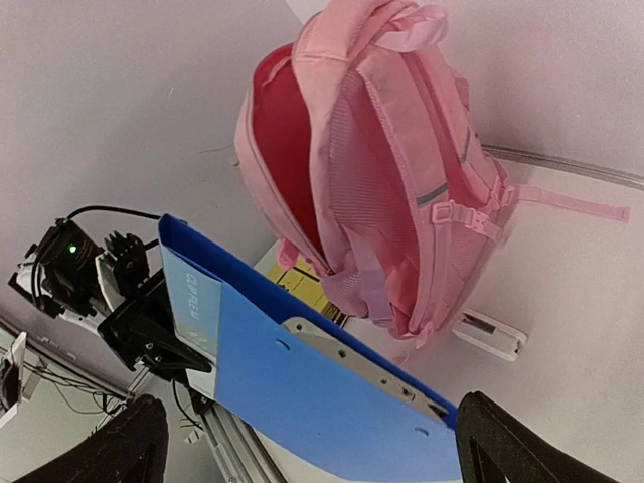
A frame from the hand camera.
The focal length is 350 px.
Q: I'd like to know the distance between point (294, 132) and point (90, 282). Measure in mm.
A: ~276mm
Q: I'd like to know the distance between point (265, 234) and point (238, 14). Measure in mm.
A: ~573mm
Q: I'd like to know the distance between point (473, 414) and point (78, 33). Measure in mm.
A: ~855mm
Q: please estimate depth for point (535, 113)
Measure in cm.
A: It's 50.9cm away.
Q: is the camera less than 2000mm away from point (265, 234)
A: Yes.
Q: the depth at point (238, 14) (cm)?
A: Somewhere near 69.6cm.
